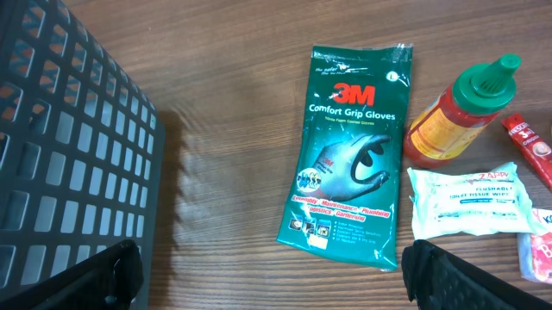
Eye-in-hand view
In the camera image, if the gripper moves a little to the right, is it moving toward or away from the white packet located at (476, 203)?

toward

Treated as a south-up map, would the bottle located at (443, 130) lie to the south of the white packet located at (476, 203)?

yes

